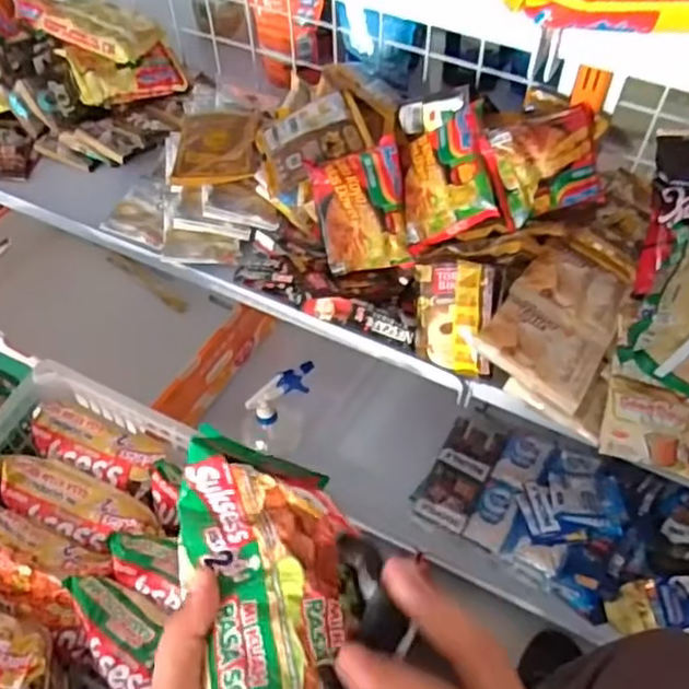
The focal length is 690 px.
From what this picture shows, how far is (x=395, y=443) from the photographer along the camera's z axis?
1.080 meters

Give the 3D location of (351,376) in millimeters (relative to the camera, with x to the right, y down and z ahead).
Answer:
(12, 53, 1134)

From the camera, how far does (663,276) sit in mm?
664

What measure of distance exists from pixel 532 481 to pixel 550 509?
0.058 meters

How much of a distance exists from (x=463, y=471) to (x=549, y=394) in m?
0.435

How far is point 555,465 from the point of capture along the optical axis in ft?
3.373

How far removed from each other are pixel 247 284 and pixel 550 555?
56.2 centimetres

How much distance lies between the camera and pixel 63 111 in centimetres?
92.3

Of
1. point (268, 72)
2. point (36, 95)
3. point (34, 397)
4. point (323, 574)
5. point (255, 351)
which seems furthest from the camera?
point (255, 351)

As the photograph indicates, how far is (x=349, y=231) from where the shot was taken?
729 millimetres

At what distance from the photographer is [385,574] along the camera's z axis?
0.969ft

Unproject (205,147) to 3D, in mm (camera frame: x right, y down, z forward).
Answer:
(-166, -235, 826)

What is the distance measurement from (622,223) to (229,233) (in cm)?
43.8

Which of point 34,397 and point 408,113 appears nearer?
point 34,397

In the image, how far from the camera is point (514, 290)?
712 millimetres

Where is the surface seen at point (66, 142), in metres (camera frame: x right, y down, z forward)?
(-0.361, -0.261, 0.898)

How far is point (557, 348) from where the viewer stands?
2.223ft

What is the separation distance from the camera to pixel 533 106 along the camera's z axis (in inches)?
29.72

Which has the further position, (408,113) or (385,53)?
(385,53)

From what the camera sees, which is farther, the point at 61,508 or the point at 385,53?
the point at 385,53

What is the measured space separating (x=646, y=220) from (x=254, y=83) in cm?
58.0

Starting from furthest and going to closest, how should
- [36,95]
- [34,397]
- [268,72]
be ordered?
1. [268,72]
2. [36,95]
3. [34,397]

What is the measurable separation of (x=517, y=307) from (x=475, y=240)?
0.084 m
